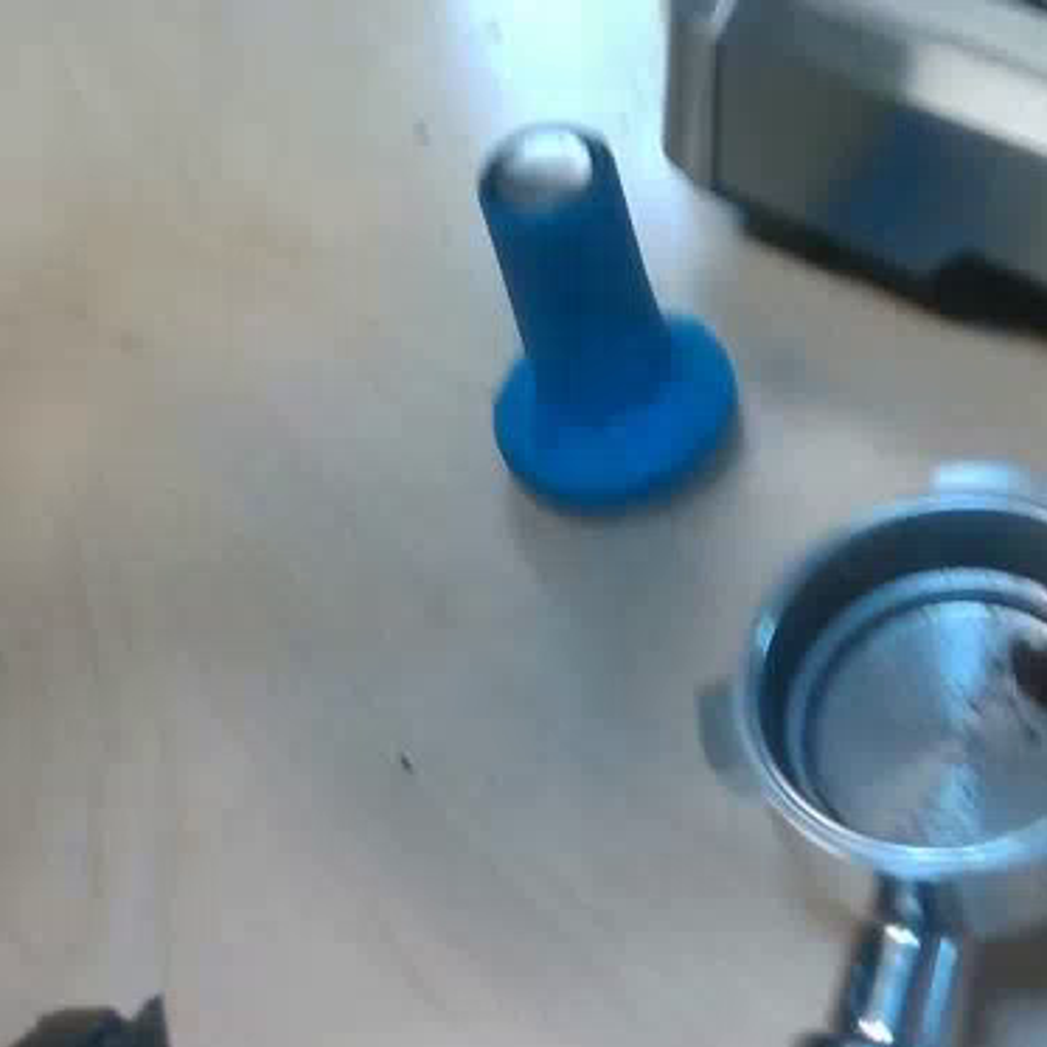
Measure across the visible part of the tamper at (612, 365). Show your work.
True size ≈ 7.0 cm
Edge pixels: (596, 134), (623, 509)
Size in the image = √((623 − 596)² + (509 − 134)²) = 376 px
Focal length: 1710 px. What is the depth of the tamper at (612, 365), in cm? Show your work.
Distance = focal length × true size ÷ size in the image = 1710 × 7.0 ÷ 376 = 31.8 cm
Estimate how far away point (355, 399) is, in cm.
38.4
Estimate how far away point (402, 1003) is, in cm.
29.6
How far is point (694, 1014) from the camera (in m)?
0.28
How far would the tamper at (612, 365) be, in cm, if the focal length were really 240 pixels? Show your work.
Distance = focal length × true size ÷ size in the image = 240 × 7.0 ÷ 376 = 4.5 cm
